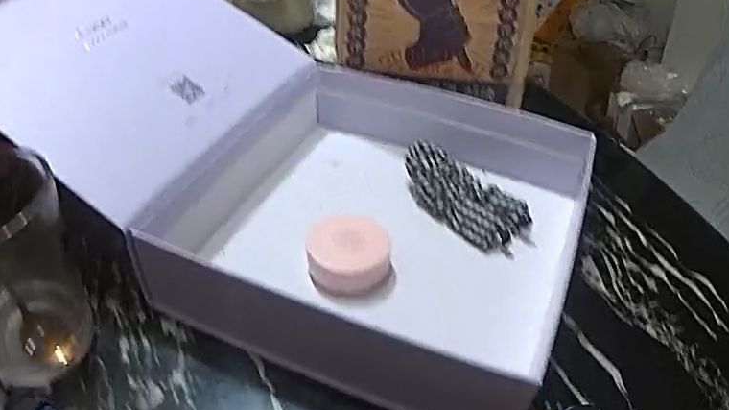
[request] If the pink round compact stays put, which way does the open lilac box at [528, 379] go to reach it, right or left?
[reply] Left.
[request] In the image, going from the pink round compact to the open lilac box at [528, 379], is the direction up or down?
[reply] Down.
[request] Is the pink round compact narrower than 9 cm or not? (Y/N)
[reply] Y.
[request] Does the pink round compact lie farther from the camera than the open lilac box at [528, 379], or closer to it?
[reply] Farther.
